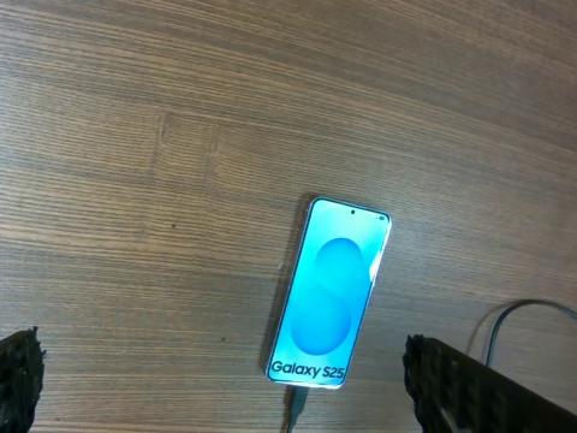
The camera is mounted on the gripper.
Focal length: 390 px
Depth-wise, along the approach, the phone at 329,292 lies in front of the fingers by 17.3 centimeters.
Lining my fingers up with the phone at 329,292 takes a sideways move of 7.6 centimeters to the right.
